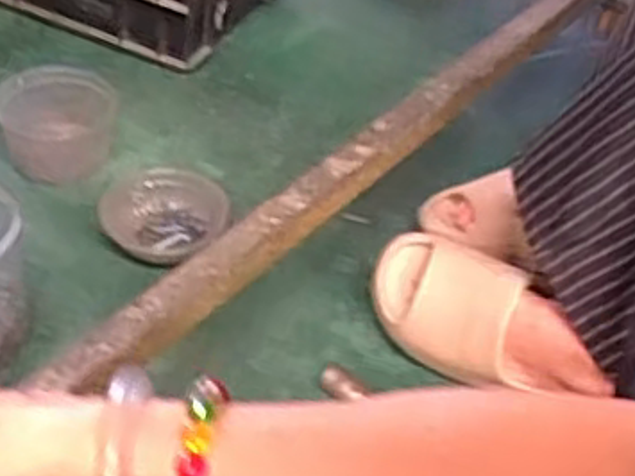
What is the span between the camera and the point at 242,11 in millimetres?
1291

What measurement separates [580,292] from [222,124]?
477mm

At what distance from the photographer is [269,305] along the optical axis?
3.078 ft

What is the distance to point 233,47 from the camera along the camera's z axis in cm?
124.6

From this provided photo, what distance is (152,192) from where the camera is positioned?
100.8 cm

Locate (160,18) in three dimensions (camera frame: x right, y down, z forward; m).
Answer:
(-0.177, -0.247, 1.196)

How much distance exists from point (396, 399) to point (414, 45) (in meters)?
1.012

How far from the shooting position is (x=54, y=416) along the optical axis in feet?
1.152

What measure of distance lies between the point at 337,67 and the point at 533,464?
970 millimetres

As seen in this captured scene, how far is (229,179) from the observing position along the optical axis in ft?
3.556

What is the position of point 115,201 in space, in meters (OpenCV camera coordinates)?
(-0.190, -0.035, 1.006)

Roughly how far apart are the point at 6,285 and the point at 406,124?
14.35 inches

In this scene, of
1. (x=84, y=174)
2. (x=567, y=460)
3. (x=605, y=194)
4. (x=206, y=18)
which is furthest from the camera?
(x=206, y=18)

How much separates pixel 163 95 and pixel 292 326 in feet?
1.158

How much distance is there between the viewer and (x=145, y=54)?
4.047 feet

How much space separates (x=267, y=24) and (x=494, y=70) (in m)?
0.400

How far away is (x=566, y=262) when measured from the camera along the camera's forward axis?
0.802m

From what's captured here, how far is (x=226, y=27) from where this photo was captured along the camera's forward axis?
127.5 cm

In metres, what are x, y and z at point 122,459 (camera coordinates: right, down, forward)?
(-0.062, 0.071, 0.343)

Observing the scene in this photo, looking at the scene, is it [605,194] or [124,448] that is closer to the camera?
[124,448]

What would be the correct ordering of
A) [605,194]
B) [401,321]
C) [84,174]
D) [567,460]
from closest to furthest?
[567,460] → [605,194] → [401,321] → [84,174]

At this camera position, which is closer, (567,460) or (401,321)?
(567,460)

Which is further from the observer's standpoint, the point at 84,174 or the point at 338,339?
the point at 84,174
